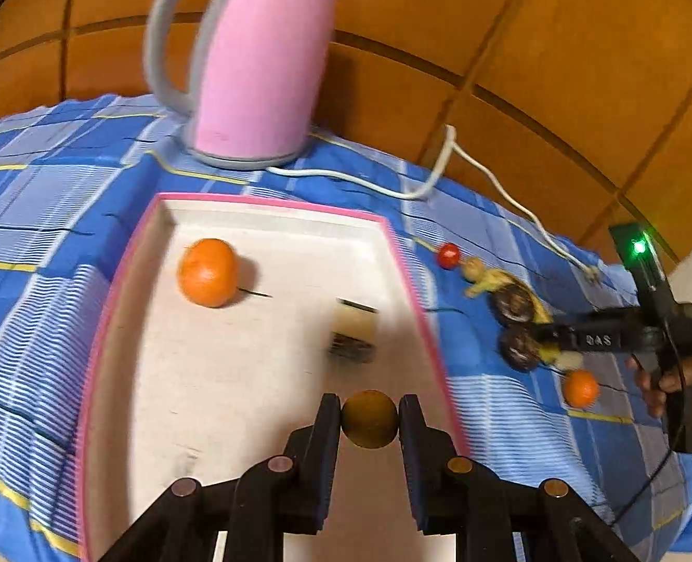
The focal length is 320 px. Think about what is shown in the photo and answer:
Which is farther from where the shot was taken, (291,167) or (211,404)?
(291,167)

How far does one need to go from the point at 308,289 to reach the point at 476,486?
7.05 inches

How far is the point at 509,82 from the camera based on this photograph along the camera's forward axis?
371 mm

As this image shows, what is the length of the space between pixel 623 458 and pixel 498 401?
22.5 cm

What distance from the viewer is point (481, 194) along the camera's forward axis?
0.480 meters

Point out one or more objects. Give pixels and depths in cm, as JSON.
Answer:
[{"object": "pink kettle", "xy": [261, 61], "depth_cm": 23.3}, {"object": "pink-rimmed white tray", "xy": [110, 320], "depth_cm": 13.6}, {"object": "small brownish-yellow round fruit", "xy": [370, 417], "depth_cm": 11.0}]

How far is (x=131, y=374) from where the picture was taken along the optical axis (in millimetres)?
143

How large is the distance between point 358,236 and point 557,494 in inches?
9.30

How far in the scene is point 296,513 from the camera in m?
0.060

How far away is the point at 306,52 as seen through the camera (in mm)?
247

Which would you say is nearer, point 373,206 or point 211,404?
point 211,404

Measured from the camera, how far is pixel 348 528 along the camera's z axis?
12.3cm

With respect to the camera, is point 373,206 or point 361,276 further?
point 373,206

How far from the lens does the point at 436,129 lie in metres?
0.451

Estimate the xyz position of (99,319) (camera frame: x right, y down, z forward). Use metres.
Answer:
(-0.146, 0.017, 0.146)

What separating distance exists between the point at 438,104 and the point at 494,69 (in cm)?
10.8

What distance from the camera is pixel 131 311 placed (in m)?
0.161

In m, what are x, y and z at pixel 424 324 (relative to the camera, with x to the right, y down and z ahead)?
(0.050, 0.028, 0.199)
